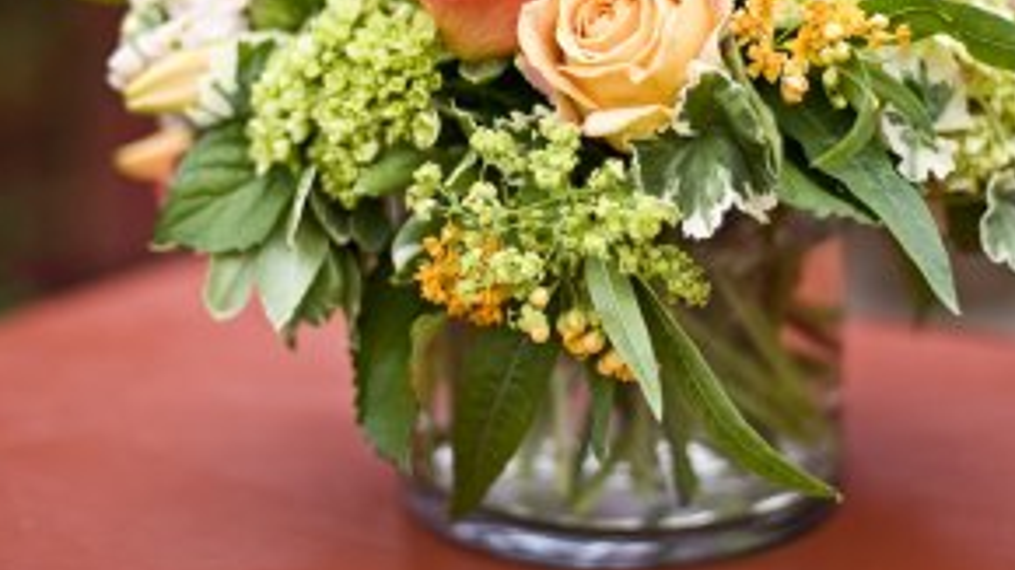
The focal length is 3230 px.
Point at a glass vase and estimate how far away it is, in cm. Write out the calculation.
Pixel: (645, 456)
Edge pixels: (463, 543), (841, 323)
Apparent size = sqrt((841 - 463)**2 + (543 - 323)**2) = 437 px
Physical size ~ 15.1 cm
Distance from the camera = focal length * physical size / apparent size = 3230 * 15.1 / 437 = 111.6 cm
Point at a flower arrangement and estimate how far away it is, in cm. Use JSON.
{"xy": [593, 68], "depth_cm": 101.0}
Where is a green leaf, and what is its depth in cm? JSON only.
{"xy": [978, 29], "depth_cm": 103.3}
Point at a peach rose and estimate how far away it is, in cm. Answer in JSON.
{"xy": [621, 33], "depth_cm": 101.6}
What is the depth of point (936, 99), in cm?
105.2
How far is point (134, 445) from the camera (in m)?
1.234
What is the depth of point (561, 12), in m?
1.022
